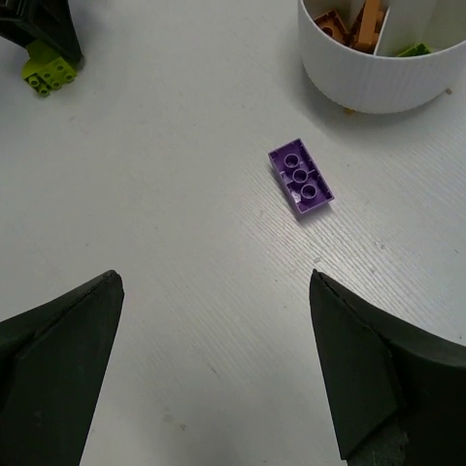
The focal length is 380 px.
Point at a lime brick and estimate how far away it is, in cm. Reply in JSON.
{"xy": [48, 72], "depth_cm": 40.3}
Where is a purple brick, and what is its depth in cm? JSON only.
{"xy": [300, 178], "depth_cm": 34.0}
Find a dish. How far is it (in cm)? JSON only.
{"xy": [386, 78], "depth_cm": 27.9}
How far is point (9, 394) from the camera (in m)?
0.074
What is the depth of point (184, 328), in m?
0.337
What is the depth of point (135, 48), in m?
0.418
